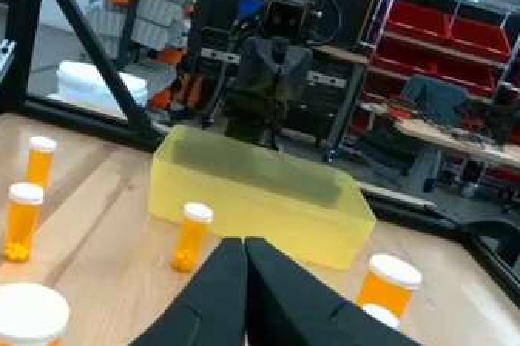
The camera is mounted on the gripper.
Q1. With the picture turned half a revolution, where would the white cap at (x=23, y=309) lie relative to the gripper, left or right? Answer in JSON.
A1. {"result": "right"}

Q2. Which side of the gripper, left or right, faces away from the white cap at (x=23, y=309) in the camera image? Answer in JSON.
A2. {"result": "right"}

